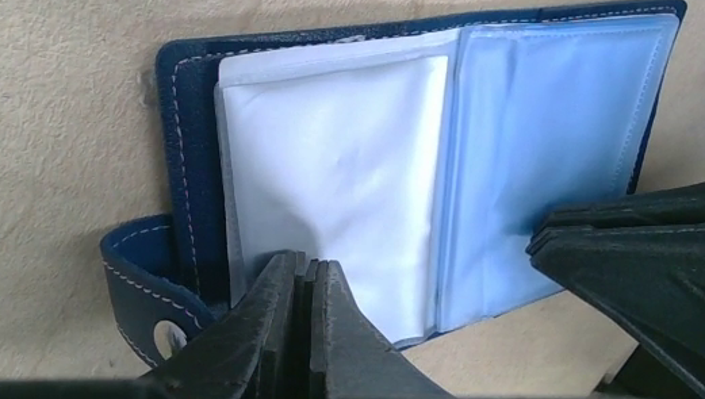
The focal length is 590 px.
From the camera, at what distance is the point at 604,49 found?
16.5 cm

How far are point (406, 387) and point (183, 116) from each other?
0.075 metres

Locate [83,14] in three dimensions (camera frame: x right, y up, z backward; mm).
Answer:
(-52, 36, -110)

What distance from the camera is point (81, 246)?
12.9cm

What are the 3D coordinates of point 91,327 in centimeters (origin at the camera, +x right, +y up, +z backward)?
(-6.2, -3.1, -13.8)

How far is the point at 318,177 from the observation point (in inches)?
5.62

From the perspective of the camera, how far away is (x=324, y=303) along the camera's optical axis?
108mm

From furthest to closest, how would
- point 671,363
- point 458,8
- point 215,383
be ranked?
point 671,363 → point 458,8 → point 215,383

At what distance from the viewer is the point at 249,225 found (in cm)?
13.8

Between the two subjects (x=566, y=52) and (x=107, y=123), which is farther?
(x=566, y=52)

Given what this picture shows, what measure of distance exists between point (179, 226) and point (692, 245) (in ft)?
0.431

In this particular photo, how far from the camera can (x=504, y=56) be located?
15.2cm

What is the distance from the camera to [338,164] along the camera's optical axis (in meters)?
0.144

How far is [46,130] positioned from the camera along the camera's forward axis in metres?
0.115

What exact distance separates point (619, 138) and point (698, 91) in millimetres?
54

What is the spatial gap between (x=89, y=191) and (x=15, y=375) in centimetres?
4.9

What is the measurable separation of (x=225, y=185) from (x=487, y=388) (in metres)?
0.147

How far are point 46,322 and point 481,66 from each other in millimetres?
122

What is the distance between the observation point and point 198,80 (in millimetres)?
119

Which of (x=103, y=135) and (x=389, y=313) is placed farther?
(x=389, y=313)

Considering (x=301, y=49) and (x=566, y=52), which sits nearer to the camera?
(x=301, y=49)

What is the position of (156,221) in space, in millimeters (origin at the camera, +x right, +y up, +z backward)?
(-45, -5, -133)

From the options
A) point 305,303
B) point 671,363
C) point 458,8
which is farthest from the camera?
point 671,363
